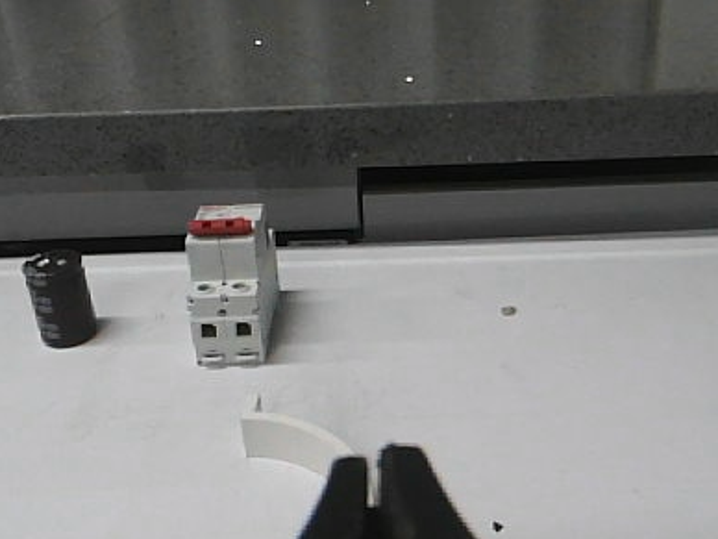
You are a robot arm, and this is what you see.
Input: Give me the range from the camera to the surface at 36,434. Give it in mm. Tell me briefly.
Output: Looking through the camera, the surface at 36,434 is about 435mm away.
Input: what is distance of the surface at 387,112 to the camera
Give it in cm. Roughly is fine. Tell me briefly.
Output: From the lens, the surface at 387,112 is about 54cm away.
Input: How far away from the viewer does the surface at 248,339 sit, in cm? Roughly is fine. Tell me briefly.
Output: Measured from the camera, the surface at 248,339 is 47cm away.
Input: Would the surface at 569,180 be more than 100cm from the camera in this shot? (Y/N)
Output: N.
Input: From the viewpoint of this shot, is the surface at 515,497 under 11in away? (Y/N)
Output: N.
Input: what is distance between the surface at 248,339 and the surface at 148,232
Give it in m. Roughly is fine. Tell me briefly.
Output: The actual distance between the surface at 248,339 and the surface at 148,232 is close to 0.16m.
